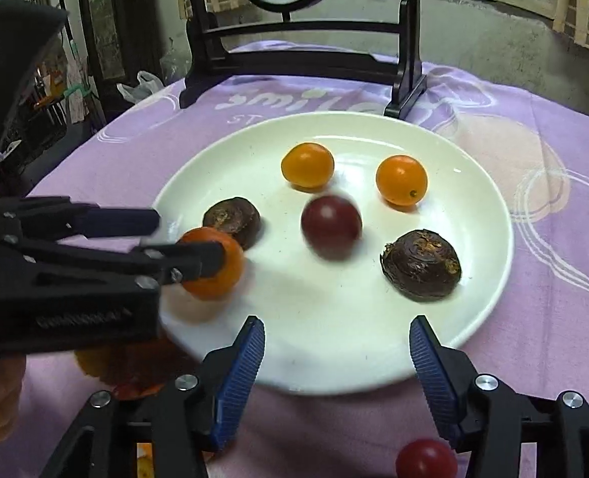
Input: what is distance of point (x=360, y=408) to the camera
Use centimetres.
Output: The depth of point (x=360, y=408) is 14.0 centimetres.
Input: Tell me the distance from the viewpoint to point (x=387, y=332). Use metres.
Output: Seen from the camera, point (x=387, y=332) lies at a depth of 0.158 metres.
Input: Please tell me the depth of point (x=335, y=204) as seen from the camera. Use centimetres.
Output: In camera coordinates, point (x=335, y=204) has a depth of 18.2 centimetres.
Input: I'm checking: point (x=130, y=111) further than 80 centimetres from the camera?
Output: Nope.
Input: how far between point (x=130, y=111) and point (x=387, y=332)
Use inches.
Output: From point (x=130, y=111) to point (x=387, y=332) it is 21.0 inches.
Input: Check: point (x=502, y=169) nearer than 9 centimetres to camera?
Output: Nope.
